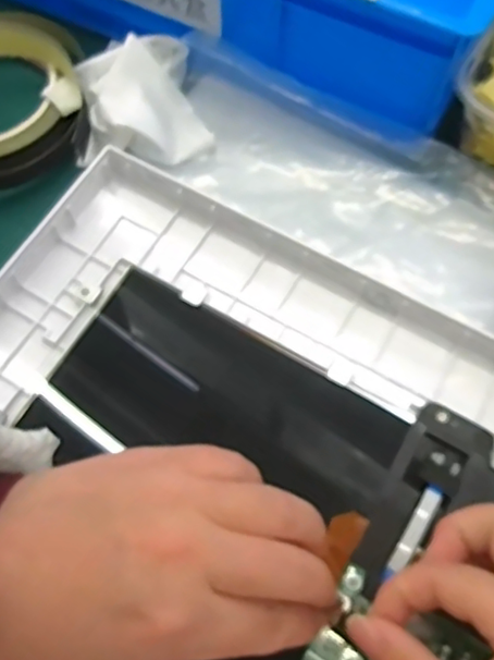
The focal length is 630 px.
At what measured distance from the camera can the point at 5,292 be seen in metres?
0.280

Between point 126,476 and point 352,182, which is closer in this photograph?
point 126,476

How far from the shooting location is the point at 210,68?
1.138 feet

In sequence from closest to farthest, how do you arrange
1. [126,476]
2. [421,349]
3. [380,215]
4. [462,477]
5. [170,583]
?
[170,583]
[126,476]
[462,477]
[421,349]
[380,215]

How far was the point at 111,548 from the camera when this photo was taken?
18.3 cm

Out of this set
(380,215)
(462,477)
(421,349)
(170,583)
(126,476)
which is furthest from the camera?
(380,215)

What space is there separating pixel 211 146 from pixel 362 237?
0.092 meters

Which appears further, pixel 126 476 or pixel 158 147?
pixel 158 147

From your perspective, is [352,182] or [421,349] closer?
[421,349]

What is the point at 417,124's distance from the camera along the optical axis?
311 millimetres

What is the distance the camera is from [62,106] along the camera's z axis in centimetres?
32.9

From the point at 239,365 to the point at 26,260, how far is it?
670 millimetres

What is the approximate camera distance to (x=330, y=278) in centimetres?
28.8

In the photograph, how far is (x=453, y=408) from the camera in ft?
0.885

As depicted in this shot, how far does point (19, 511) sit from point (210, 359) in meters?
0.747

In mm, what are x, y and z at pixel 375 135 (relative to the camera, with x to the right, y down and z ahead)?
(65, -99, 316)

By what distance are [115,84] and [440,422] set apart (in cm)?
22.0

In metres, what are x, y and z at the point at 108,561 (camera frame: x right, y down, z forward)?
(-0.040, 0.066, 0.181)

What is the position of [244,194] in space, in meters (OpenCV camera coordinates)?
(-0.002, -0.069, 0.315)

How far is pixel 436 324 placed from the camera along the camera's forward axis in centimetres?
27.3

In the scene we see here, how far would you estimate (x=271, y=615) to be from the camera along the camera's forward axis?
201mm

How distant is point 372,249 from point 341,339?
0.169ft
